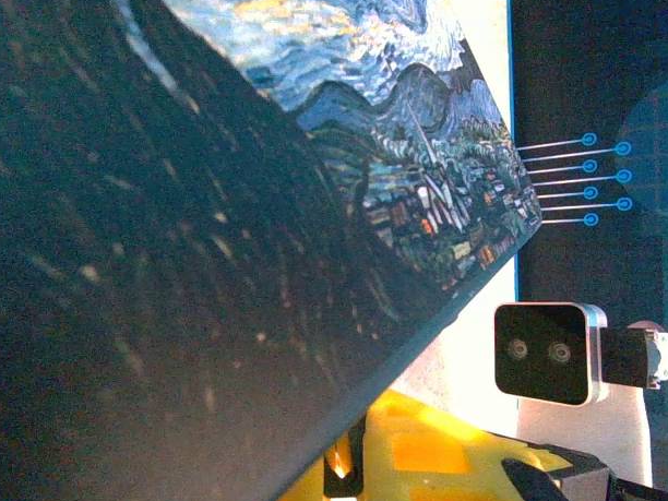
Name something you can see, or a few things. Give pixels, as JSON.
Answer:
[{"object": "box", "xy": [405, 134]}]

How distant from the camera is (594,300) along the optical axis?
1.906 feet

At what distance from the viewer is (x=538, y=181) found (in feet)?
2.04

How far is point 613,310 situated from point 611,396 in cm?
48.0

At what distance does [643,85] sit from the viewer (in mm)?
544

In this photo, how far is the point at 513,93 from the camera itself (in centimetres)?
63.9

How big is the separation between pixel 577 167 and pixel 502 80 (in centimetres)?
16.7

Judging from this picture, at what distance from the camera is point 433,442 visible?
2.70 inches

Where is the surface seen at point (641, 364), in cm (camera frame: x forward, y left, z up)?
(16.1, -11.9, -4.4)

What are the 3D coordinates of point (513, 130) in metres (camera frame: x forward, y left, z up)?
(0.624, -0.266, 0.178)

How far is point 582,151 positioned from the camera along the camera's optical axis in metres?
0.59

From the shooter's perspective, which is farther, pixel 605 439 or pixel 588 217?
pixel 588 217

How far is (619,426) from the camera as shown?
16.7cm

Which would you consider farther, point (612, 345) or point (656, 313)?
point (656, 313)

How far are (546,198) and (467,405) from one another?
0.35m

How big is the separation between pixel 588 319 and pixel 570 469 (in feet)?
0.21

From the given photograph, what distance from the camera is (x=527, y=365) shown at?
18.3cm

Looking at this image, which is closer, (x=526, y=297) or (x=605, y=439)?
(x=605, y=439)
